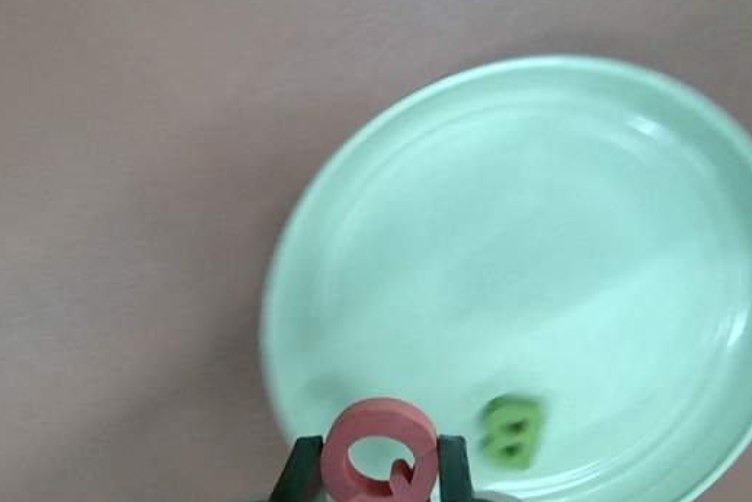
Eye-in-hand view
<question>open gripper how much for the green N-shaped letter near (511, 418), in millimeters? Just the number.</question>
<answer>23</answer>
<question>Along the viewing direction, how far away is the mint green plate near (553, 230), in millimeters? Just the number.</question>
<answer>218</answer>
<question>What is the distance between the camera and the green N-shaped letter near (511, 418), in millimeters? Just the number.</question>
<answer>236</answer>
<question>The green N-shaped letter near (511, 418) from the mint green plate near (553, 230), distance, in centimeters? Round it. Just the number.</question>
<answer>8</answer>
